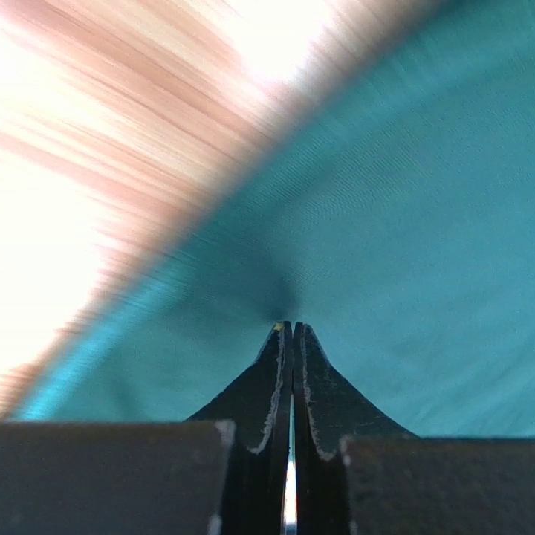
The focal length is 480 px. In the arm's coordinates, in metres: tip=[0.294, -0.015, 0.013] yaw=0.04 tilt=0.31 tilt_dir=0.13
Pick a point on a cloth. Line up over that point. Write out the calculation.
Cloth: at (498, 221)
Where the gripper would land: (287, 317)
Offset right in the image ≈ 0.066 m
Offset up in the image ≈ 0.025 m
Image right, in the arm's axes = (cos(yaw), sin(yaw)) = (cos(0.04), sin(0.04)) = (0.999, 0.040)
Image up, in the arm's axes = (-sin(yaw), cos(yaw)) = (-0.040, 0.999)
Move = offset right · image right + offset up · image up = 0.066 · (0.999, 0.040) + 0.025 · (-0.040, 0.999) = (0.065, 0.028) m
New position = tip + move = (0.294, -0.015) + (0.065, 0.028) = (0.359, 0.013) m
Distance to move = √(0.065² + 0.028²) = 0.071 m
Lined up before moving (within 0.02 m)? 0.071 ≥ 0.02, so no
